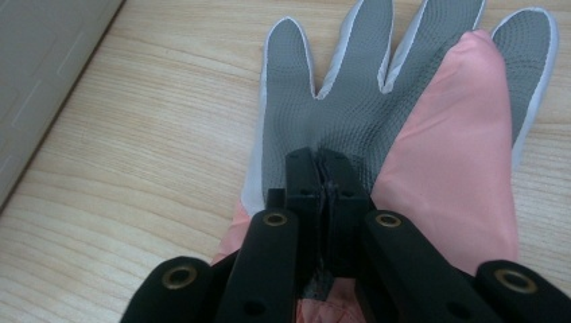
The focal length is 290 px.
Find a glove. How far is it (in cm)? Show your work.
Position in the image: (427, 117)
Edge pixels: (259, 123), (525, 139)
Apparent size = √((525 - 259)² + (139 - 123)²) = 266 px
Real size ≈ 9.3 cm
Depth = focal length · real size / apparent size = 290 · 9.3 / 266 = 10.1 cm
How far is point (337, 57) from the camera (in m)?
0.14
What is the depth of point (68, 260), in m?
0.14
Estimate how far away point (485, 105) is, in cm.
9.1
